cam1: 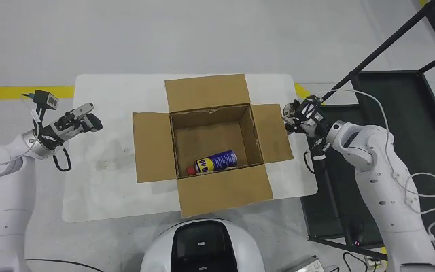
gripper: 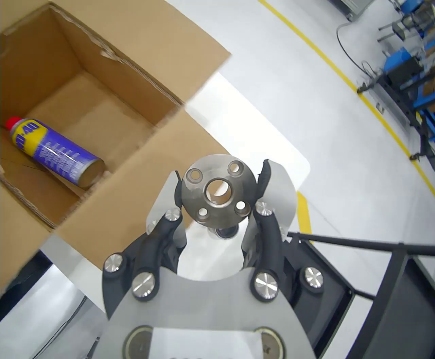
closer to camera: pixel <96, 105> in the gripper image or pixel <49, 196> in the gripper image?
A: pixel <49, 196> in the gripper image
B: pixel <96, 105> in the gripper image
A

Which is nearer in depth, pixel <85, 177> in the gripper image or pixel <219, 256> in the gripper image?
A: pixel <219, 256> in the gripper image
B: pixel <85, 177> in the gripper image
B

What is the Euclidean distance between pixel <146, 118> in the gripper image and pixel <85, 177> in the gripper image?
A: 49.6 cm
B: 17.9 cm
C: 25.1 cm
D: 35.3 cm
B

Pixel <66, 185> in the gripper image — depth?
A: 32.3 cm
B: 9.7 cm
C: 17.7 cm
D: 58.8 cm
A

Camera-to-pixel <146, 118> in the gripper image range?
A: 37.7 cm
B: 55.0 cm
A

